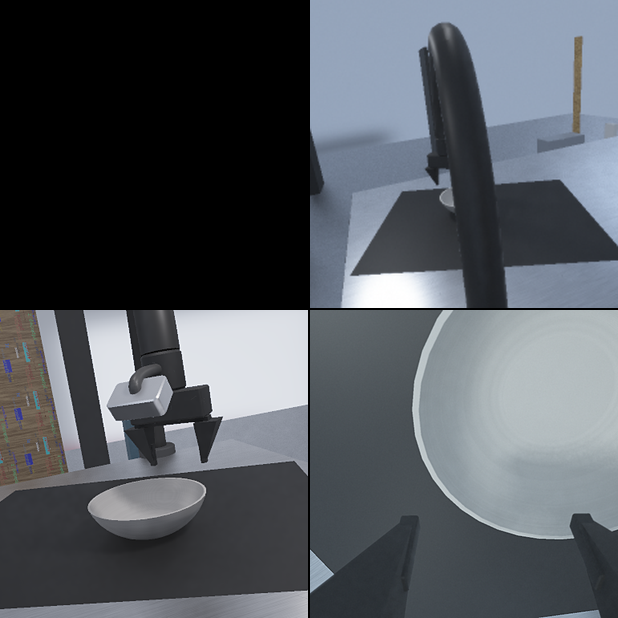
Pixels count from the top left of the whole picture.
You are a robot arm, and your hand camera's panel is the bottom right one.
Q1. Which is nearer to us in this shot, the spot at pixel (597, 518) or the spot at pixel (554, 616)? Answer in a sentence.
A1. It's the spot at pixel (597, 518).

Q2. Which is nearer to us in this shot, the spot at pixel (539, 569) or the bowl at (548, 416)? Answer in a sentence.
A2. It's the bowl at (548, 416).

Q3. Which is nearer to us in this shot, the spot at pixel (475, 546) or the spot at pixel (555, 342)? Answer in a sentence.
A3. It's the spot at pixel (555, 342).

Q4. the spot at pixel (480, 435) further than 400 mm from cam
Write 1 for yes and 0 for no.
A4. 0

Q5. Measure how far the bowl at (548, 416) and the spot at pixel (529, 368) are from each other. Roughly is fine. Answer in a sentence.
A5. I get 33 mm.

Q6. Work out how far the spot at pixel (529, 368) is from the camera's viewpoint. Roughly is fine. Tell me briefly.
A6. Somewhere near 161 mm.

